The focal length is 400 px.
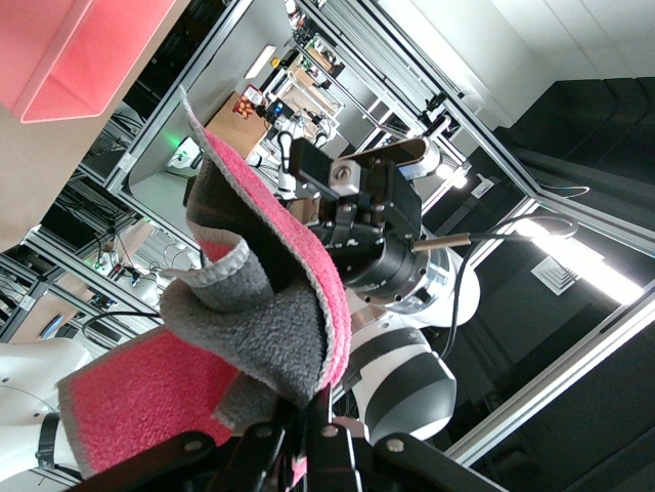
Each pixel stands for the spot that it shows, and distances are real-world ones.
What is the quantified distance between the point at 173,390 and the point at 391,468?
85 mm

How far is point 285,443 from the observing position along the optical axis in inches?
4.78

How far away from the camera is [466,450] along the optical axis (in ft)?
2.873

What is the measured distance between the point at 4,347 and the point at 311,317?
79.4cm

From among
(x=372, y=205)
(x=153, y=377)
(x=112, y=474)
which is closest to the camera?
(x=112, y=474)

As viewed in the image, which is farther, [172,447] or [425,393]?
[425,393]

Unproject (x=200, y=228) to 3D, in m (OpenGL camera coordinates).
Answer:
(-0.047, 0.008, -0.141)

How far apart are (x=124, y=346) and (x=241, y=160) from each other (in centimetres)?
8.6

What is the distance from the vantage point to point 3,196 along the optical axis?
79.7 centimetres

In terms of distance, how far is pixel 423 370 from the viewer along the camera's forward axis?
0.356 m

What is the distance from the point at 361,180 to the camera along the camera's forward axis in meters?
0.297

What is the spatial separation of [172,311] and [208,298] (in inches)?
0.52

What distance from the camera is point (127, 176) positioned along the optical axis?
1549 mm

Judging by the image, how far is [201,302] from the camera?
0.127 m

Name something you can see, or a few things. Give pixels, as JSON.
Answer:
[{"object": "cluttered bench", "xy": [276, 92]}]

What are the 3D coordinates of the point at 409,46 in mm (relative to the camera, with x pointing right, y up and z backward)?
(206, 531, -1028)

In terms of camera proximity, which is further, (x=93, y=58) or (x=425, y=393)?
(x=93, y=58)

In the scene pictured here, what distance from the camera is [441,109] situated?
1.108 m
